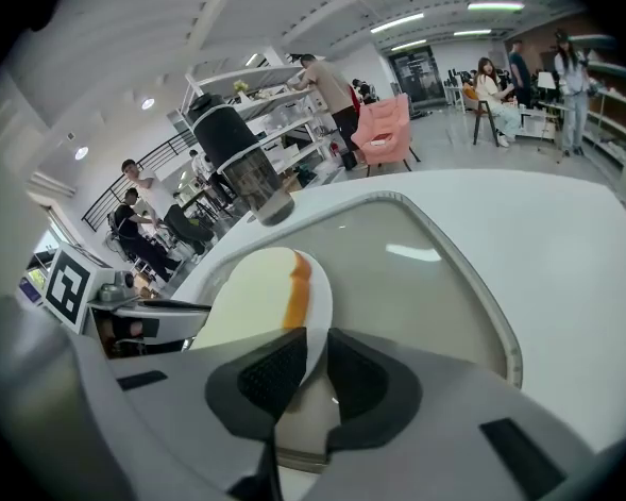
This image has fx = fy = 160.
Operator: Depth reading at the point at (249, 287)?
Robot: 13.6 centimetres
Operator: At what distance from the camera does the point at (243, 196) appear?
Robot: 27.1 centimetres
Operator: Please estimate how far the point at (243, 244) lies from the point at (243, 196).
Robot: 10.0 centimetres
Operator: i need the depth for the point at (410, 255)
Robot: 12.6 centimetres
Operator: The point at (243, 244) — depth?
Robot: 32.1 centimetres
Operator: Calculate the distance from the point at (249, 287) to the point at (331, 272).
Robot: 7.8 centimetres
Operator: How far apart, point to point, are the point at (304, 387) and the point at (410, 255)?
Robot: 13.5 centimetres
